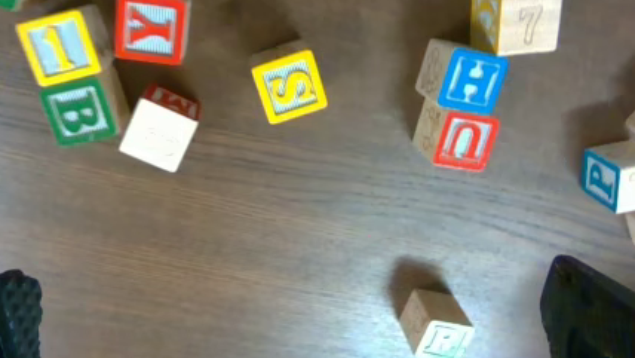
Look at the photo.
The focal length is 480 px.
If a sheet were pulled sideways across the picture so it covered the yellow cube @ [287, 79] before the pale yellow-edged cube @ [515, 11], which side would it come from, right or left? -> left
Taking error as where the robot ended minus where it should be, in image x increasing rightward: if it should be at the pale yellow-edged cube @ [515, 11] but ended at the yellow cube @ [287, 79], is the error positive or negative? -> negative
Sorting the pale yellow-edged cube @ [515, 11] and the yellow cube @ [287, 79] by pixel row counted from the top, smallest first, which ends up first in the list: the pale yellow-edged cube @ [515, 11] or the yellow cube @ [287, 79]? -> the pale yellow-edged cube
